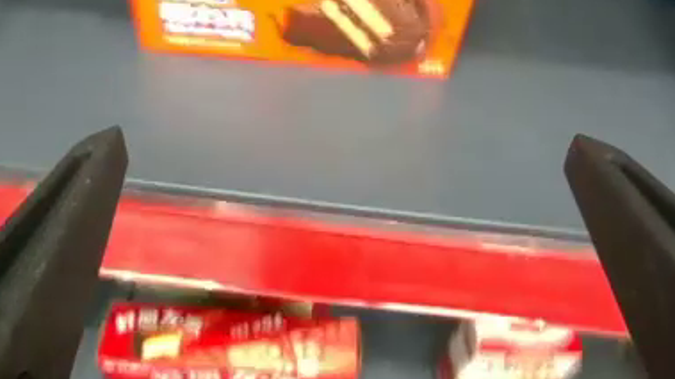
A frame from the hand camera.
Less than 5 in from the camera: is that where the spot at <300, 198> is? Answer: No
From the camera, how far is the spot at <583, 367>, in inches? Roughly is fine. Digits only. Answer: 26
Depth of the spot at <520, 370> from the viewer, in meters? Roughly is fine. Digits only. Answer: 0.56
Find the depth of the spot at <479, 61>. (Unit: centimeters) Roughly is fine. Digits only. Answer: 36
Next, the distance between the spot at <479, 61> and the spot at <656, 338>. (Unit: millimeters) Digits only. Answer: 281
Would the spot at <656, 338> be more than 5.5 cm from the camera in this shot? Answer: Yes
